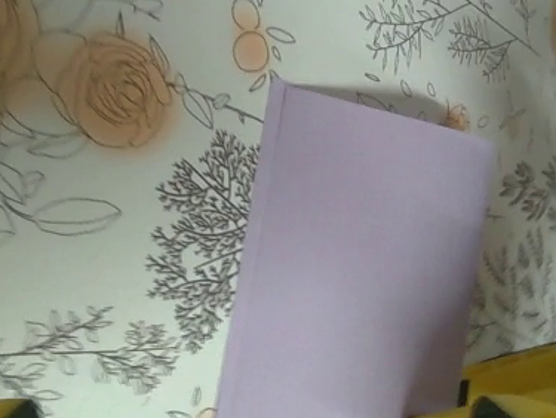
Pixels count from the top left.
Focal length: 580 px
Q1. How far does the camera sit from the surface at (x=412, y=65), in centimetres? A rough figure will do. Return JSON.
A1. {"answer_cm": 21}

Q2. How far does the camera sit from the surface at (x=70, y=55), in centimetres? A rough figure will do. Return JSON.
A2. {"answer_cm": 13}

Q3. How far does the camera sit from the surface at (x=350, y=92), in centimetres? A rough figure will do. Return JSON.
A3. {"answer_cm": 19}

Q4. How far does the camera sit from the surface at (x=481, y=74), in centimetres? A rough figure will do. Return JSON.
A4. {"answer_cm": 24}

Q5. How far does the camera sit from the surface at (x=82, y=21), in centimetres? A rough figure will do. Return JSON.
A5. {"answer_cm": 13}

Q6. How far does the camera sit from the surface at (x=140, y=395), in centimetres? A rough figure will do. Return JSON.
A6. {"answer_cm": 14}

